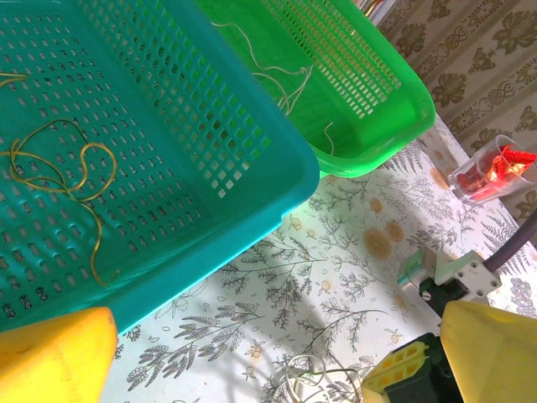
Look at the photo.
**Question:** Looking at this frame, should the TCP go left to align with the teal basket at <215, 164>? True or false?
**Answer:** True

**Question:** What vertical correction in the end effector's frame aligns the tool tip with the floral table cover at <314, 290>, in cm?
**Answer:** Go 13.7 centimetres down.

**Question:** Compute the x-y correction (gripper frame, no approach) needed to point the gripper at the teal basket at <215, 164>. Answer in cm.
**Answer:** Move the gripper 5.2 centimetres to the left and 2.3 centimetres down.

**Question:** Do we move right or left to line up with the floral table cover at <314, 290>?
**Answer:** I'm going with right.

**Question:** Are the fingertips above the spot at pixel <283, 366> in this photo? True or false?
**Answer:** True.

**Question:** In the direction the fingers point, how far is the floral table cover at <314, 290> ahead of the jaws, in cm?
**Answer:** The floral table cover at <314, 290>: 17.2 centimetres.

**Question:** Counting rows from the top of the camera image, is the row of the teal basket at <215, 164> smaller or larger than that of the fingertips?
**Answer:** The row number is smaller for the teal basket at <215, 164>.

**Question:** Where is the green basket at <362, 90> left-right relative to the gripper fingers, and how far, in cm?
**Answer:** Approximately 12.2 centimetres to the right.

